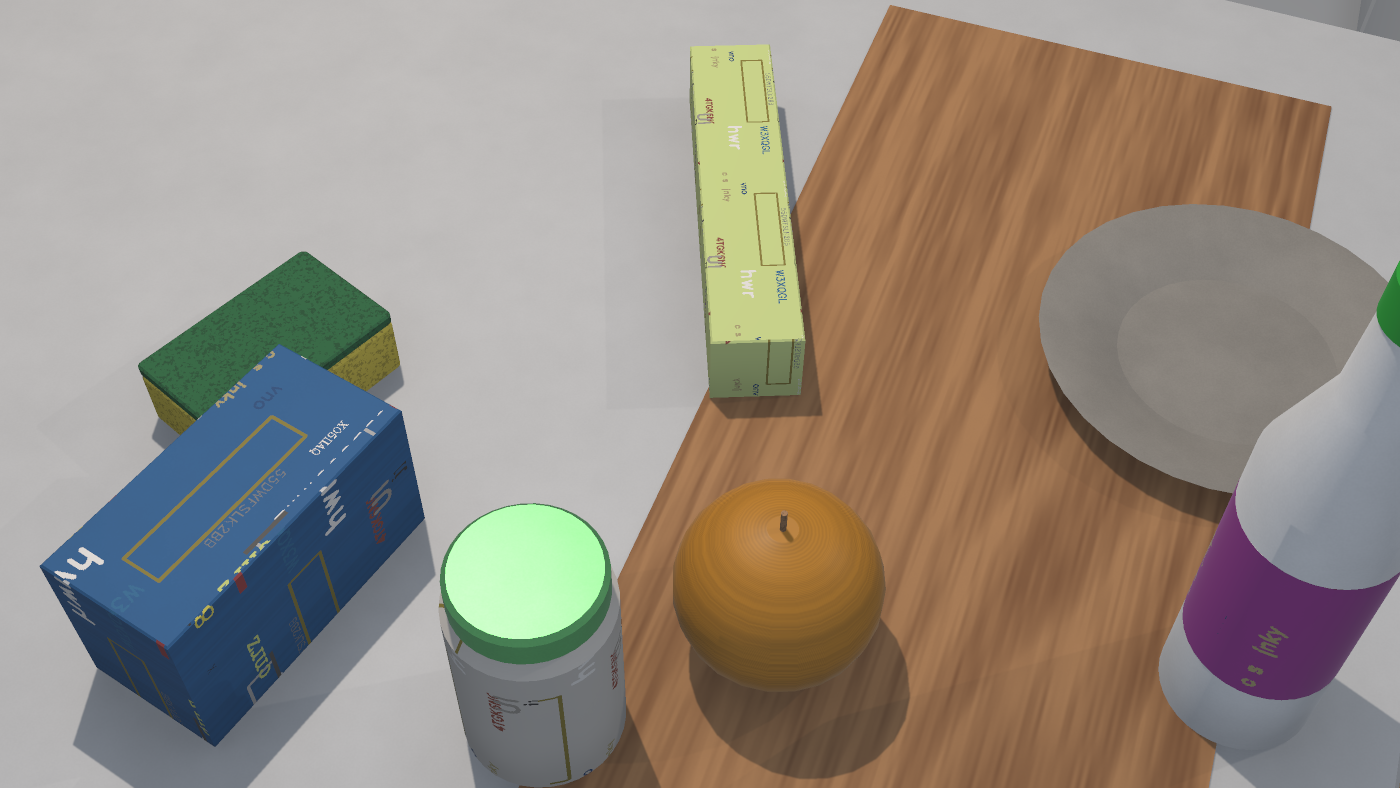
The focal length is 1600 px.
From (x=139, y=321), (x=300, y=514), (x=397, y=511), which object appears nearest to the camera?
(x=300, y=514)

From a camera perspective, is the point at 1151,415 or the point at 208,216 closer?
the point at 1151,415

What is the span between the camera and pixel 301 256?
0.732 m

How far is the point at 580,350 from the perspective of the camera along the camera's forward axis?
0.746 m

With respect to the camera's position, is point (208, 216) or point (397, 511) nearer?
point (397, 511)

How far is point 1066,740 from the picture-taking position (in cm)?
62.1

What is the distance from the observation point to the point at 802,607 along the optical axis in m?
0.581

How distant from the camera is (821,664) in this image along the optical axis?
59.2 cm

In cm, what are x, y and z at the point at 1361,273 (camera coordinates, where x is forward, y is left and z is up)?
(75.8, -31.2, 5.7)

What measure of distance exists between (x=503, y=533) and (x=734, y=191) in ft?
0.867

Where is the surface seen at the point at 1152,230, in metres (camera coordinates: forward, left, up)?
(0.777, -0.219, 0.079)

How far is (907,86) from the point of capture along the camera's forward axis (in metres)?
0.866

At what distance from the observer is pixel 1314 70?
2.882 ft

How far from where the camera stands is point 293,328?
70.5 centimetres

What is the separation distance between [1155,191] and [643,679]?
0.379 metres

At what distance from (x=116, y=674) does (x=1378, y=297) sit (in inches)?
22.81

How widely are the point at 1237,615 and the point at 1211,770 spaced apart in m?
0.082
